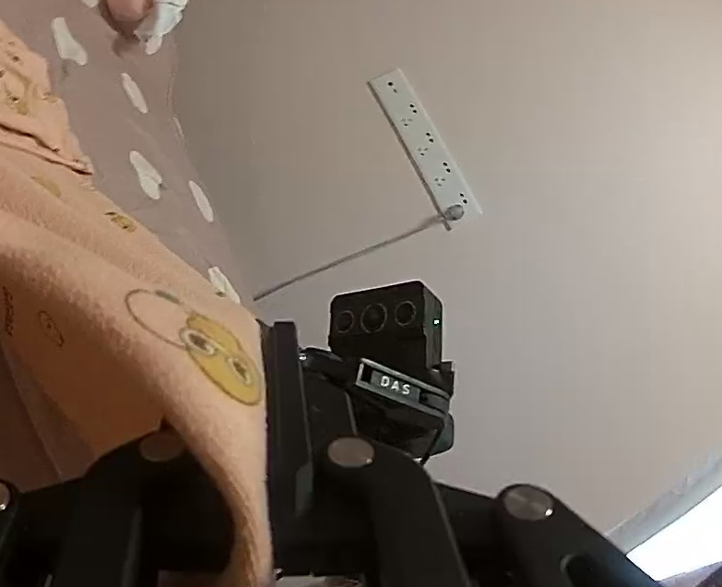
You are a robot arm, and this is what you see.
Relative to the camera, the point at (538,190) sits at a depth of 1299 mm.
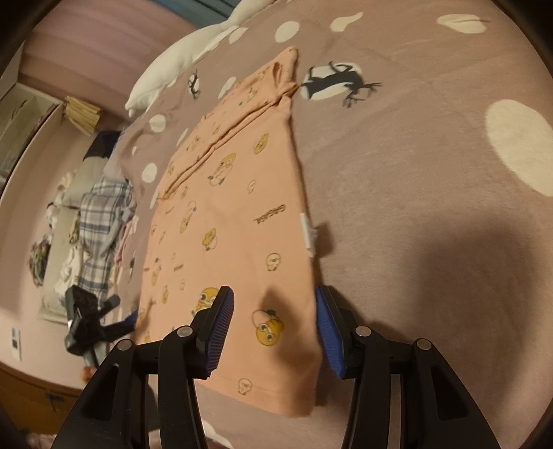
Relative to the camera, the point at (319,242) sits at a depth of 123 mm.
